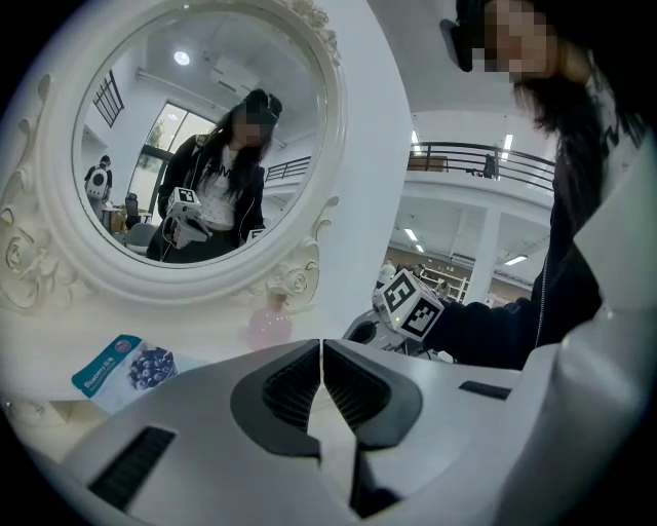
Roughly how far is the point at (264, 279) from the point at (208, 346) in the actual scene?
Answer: 0.158 m.
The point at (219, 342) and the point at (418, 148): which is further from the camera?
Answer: The point at (418, 148).
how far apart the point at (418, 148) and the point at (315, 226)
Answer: 3.768 m.
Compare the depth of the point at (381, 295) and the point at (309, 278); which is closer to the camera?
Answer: The point at (381, 295).
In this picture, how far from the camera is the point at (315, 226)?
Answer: 0.353 m.
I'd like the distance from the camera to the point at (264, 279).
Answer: 0.301 m.
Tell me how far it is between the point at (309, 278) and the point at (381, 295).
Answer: 0.194 m.
